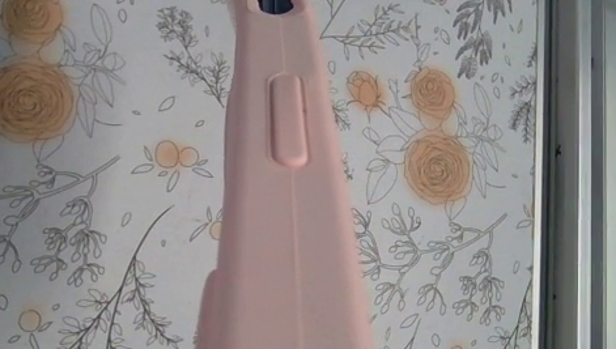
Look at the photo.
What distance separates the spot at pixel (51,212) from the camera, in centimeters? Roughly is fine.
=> 24cm
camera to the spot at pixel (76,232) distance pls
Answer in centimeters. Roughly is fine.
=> 24cm
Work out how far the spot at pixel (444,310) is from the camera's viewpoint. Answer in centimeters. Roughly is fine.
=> 29cm
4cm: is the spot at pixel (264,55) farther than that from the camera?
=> Yes
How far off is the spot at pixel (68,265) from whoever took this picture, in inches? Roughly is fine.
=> 9in
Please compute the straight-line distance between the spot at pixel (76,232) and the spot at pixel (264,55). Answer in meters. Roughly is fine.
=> 0.20m
